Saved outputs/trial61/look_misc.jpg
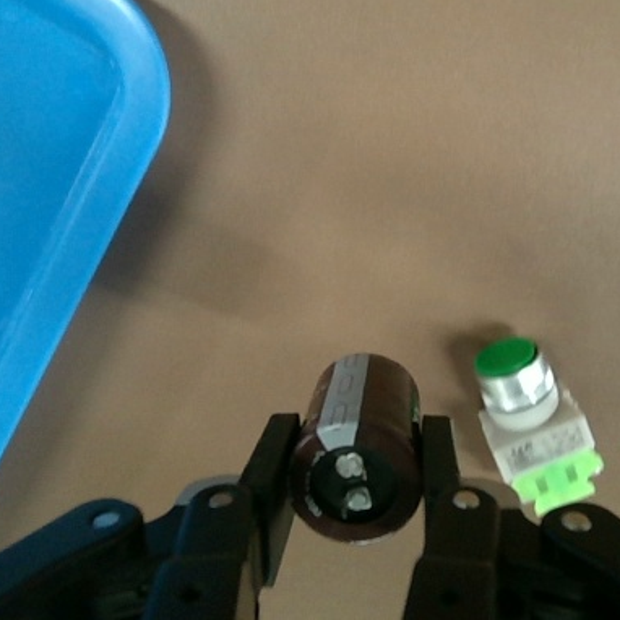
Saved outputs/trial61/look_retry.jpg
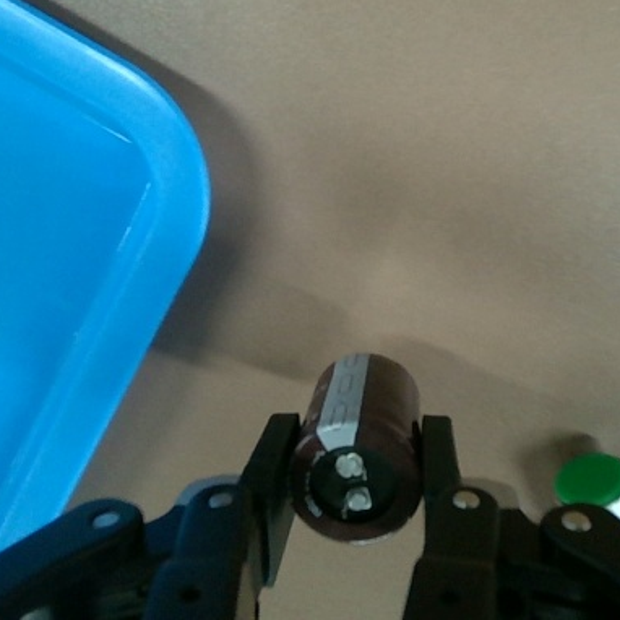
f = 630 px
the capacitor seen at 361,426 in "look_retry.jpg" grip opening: 2.8 cm
